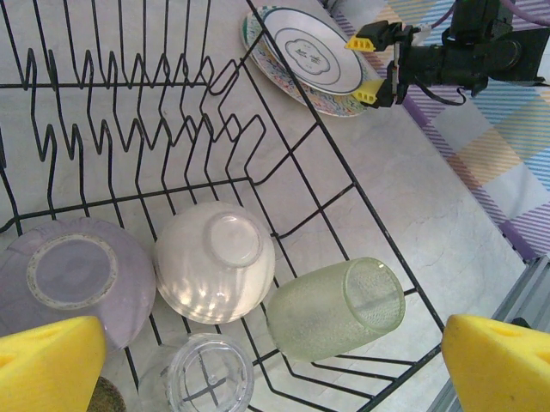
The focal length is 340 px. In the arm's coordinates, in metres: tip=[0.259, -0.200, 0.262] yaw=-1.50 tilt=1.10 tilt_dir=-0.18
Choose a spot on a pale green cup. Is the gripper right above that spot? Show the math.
Pale green cup: at (335, 309)
Going straight down, the gripper lands at: (170, 386)
Offset right in the image ≈ 0.107 m
Offset up in the image ≈ 0.053 m
Image right, in the arm's axes = (cos(yaw), sin(yaw)) = (cos(-1.50), sin(-1.50)) = (0.071, -0.997)
Image up, in the arm's axes = (-sin(yaw), cos(yaw)) = (0.997, 0.071)
Move = offset right * image right + offset up * image up = 0.107 * (0.071, -0.997) + 0.053 * (0.997, 0.071) = (0.060, -0.103) m
Target = tip + move = (0.259, -0.200) + (0.060, -0.103) = (0.319, -0.303) m
Distance to move = sqrt(0.060^2 + (-0.103)^2) = 0.119 m
Lined up (within 0.02 m)? 0.119 >= 0.02, so no
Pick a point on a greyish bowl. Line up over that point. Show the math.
Greyish bowl: at (73, 279)
Going straight down, the gripper lands at: (170, 386)
Offset right in the image ≈ -0.068 m
Offset up in the image ≈ 0.059 m
Image right, in the arm's axes = (cos(yaw), sin(yaw)) = (cos(-1.50), sin(-1.50)) = (0.071, -0.997)
Image up, in the arm's axes = (-sin(yaw), cos(yaw)) = (0.997, 0.071)
Move = offset right * image right + offset up * image up = -0.068 * (0.071, -0.997) + 0.059 * (0.997, 0.071) = (0.054, 0.072) m
Target = tip + move = (0.259, -0.200) + (0.054, 0.072) = (0.313, -0.128) m
Distance to move = sqrt(0.054^2 + 0.072^2) = 0.090 m
Already lined up (within 0.02 m)? 0.090 >= 0.02, so no
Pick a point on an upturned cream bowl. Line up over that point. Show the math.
Upturned cream bowl: at (215, 262)
Going straight down, the gripper lands at: (170, 386)
Offset right in the image ≈ 0.023 m
Offset up in the image ≈ 0.090 m
Image right, in the arm's axes = (cos(yaw), sin(yaw)) = (cos(-1.50), sin(-1.50)) = (0.071, -0.997)
Image up, in the arm's axes = (-sin(yaw), cos(yaw)) = (0.997, 0.071)
Move = offset right * image right + offset up * image up = 0.023 * (0.071, -0.997) + 0.090 * (0.997, 0.071) = (0.091, -0.017) m
Target = tip + move = (0.259, -0.200) + (0.091, -0.017) = (0.350, -0.217) m
Distance to move = sqrt(0.091^2 + (-0.017)^2) = 0.093 m
Already lined up (within 0.02 m)? 0.093 >= 0.02, so no
